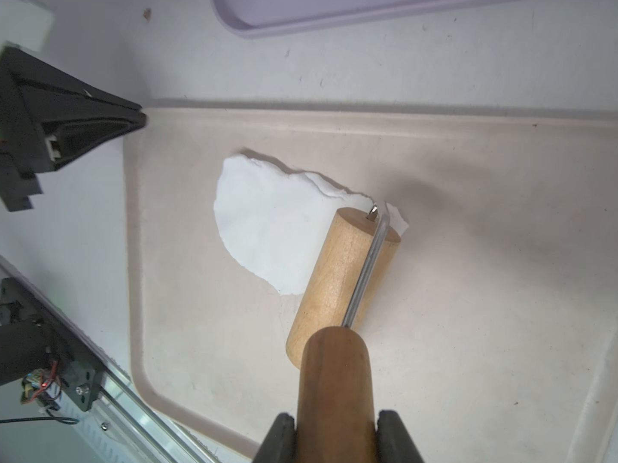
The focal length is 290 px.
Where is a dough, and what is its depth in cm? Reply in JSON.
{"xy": [276, 209], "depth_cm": 22.4}
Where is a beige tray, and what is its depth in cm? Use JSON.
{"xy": [545, 209], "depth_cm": 16.2}
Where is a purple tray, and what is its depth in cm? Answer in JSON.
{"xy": [259, 12], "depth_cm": 20.9}
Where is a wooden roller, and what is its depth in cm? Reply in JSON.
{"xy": [339, 264], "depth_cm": 15.3}
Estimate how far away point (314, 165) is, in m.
0.209
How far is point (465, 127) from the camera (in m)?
0.171
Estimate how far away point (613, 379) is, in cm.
16.1
